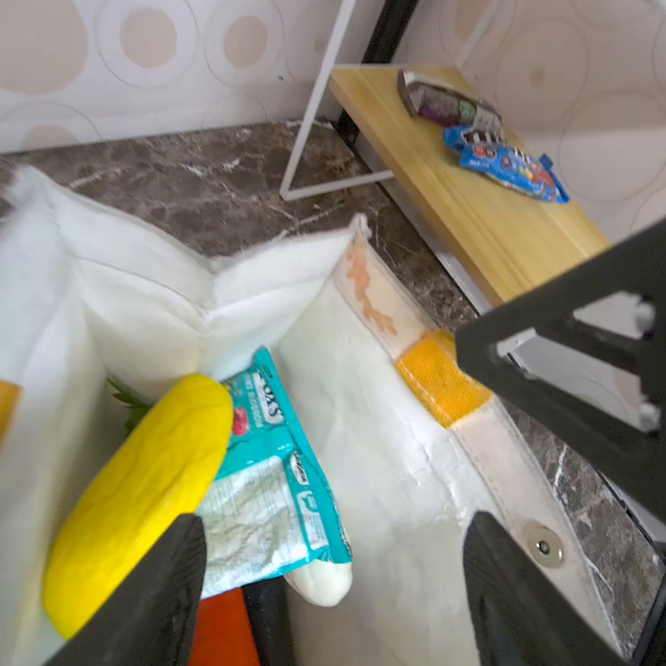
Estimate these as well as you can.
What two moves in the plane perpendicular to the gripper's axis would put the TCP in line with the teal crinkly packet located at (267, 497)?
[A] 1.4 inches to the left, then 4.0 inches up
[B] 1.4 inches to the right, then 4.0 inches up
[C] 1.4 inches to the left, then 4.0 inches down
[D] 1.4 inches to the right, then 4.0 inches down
C
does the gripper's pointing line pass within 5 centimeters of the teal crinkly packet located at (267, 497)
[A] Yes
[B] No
B
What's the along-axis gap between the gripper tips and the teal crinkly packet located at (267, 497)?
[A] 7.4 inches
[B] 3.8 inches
B
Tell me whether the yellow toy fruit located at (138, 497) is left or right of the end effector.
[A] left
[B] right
A
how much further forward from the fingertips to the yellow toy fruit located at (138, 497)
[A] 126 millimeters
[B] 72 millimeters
B
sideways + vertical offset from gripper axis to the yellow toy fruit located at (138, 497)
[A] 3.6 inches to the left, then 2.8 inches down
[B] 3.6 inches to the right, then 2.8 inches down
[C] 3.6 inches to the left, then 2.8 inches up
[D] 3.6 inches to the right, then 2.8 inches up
A
